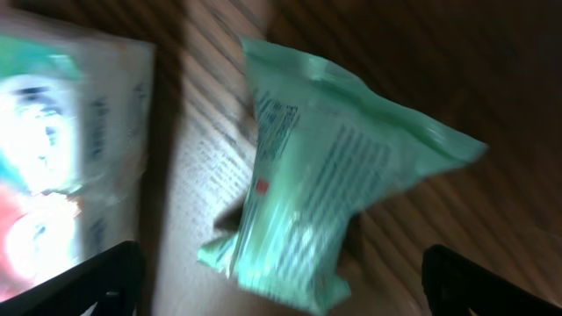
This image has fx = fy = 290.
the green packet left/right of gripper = right
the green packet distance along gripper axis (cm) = 1.5
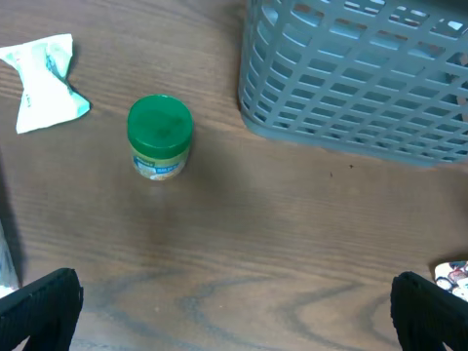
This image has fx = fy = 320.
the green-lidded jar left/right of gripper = left
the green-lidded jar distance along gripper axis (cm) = 24.0
